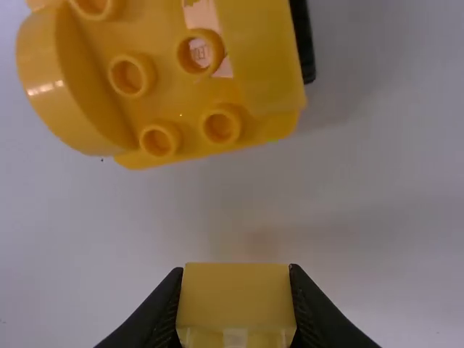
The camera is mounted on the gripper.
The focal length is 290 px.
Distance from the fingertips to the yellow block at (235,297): 1.7 centimeters.
